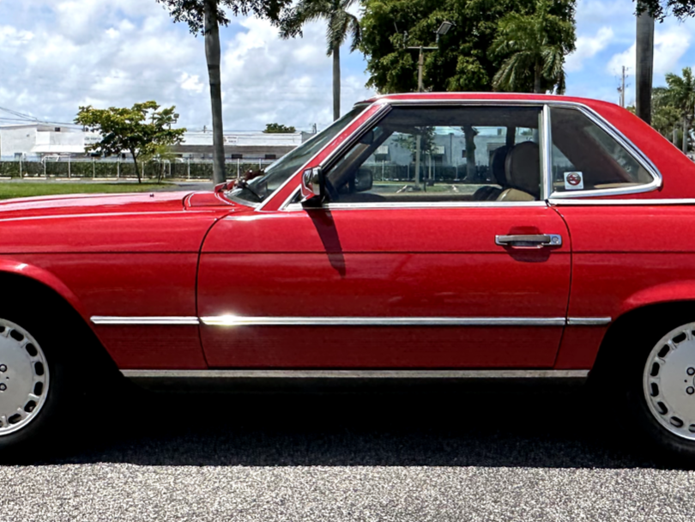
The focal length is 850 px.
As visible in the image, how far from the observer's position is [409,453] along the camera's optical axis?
3.70 metres

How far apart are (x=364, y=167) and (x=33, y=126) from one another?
7876 cm

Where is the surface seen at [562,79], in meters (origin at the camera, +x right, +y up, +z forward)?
(9.68, 8.17, 36.95)

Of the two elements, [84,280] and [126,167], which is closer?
[84,280]

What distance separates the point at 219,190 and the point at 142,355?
993 mm

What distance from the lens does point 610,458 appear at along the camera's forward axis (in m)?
3.62

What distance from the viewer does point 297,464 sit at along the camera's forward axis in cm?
360

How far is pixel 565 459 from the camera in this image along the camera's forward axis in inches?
142

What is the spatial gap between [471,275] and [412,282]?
238 mm

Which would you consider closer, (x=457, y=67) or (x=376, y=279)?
(x=376, y=279)

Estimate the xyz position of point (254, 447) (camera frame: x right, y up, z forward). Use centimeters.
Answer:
(-40, -82, 383)

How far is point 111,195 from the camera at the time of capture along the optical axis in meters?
4.58

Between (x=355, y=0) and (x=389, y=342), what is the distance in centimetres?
3740

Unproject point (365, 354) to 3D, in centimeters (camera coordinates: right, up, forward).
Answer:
(8, -37, 345)

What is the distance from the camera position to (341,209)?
11.3ft

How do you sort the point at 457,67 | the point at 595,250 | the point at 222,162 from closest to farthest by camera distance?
the point at 595,250, the point at 222,162, the point at 457,67

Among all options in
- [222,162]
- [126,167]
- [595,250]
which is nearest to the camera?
[595,250]

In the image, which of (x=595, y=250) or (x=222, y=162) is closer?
(x=595, y=250)

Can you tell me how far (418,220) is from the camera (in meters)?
3.40

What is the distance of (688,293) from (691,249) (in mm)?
175

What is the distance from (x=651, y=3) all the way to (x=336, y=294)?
462 inches

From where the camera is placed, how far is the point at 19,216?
3.73 m

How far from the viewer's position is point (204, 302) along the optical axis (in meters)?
3.46
